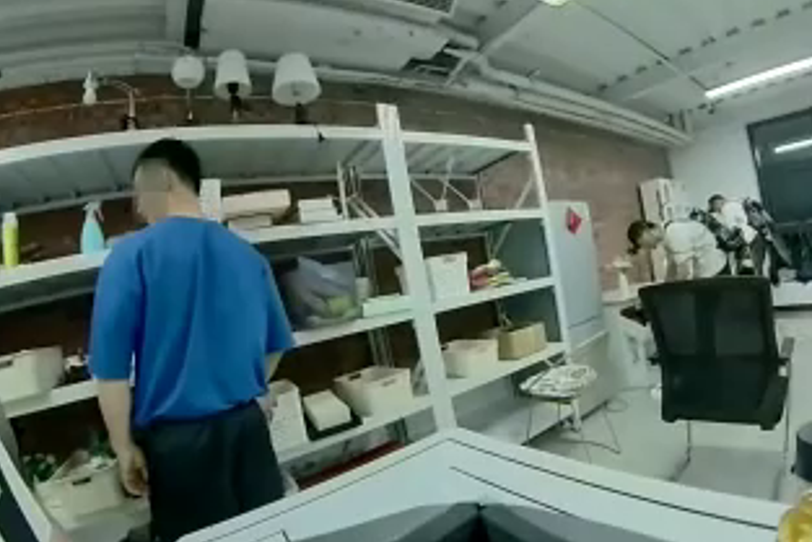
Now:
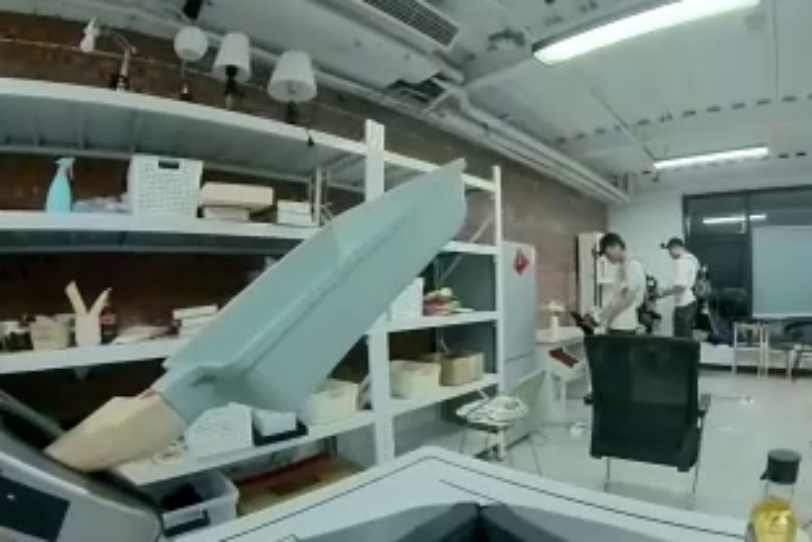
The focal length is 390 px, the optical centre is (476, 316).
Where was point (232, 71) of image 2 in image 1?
[233, 87]
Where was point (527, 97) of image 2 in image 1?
[550, 47]
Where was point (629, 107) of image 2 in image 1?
[664, 37]
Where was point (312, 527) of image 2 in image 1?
[309, 527]
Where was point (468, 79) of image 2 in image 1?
[483, 42]
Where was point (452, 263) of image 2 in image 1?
[502, 233]
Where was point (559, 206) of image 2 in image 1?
[613, 156]
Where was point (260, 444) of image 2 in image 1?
[317, 439]
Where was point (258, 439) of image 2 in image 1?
[313, 434]
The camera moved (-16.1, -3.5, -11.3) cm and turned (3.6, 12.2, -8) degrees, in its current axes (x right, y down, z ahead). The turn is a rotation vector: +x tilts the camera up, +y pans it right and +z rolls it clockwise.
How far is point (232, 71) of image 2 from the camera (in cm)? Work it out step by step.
In image 1: (233, 87)
Lens distortion: too large to triangulate
Depth ~ 133.1 cm
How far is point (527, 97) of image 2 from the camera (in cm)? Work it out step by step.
In image 1: (550, 47)
Lens distortion: too large to triangulate
Depth ~ 332.1 cm
